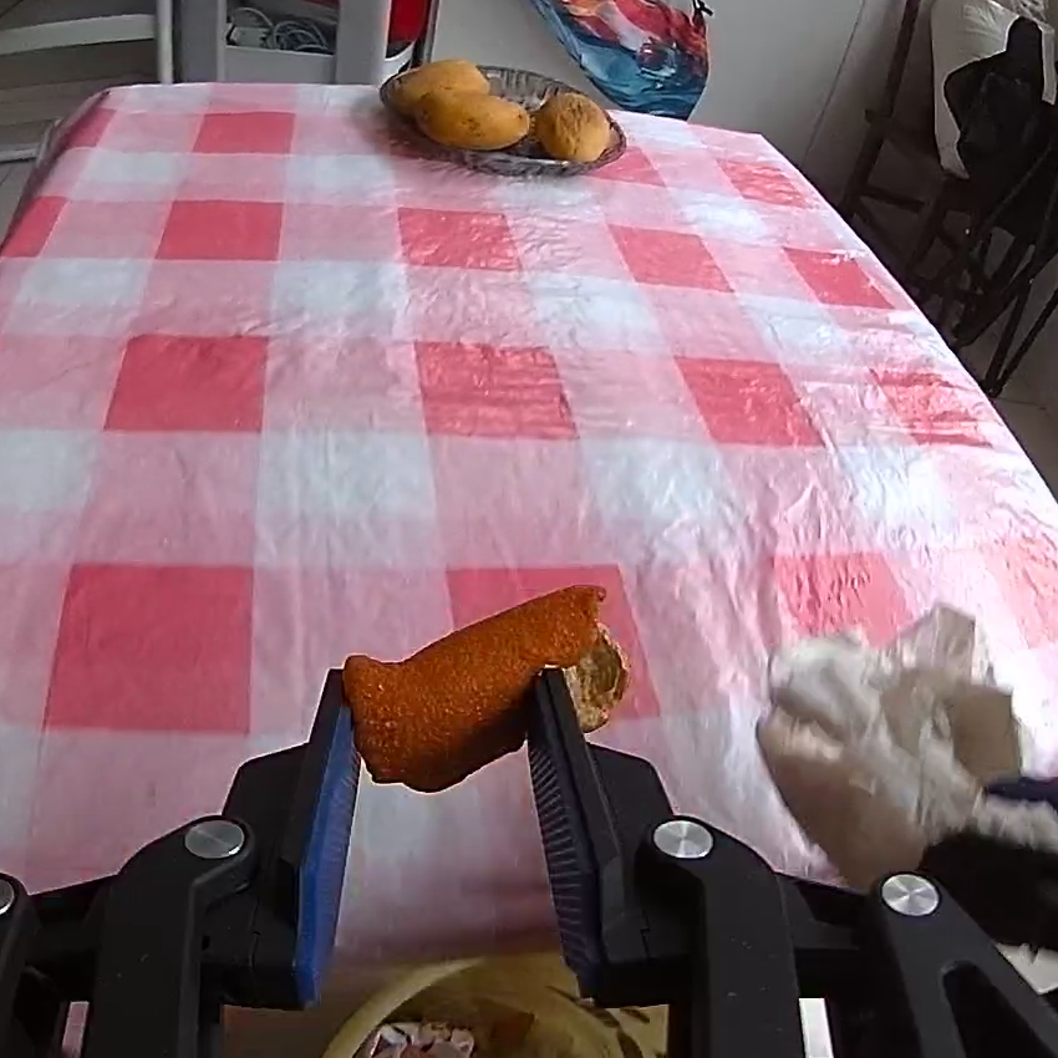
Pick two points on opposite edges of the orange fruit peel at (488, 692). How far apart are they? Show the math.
True size ~ 2.2 cm
Opposite edges: (466, 625), (508, 753)
Size in the image = sqrt((508 - 466)**2 + (753 - 625)**2) = 135 px
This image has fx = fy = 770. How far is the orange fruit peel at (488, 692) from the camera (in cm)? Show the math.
Distance from the camera = focal length * true size / size in the image = 770 * 2.2 / 135 = 12.5 cm
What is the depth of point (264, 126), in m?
0.41
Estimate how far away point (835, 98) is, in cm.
121.3
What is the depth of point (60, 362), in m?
0.27
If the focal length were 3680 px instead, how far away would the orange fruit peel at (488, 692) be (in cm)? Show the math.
Distance from the camera = focal length * true size / size in the image = 3680 * 2.2 / 135 = 60.0 cm
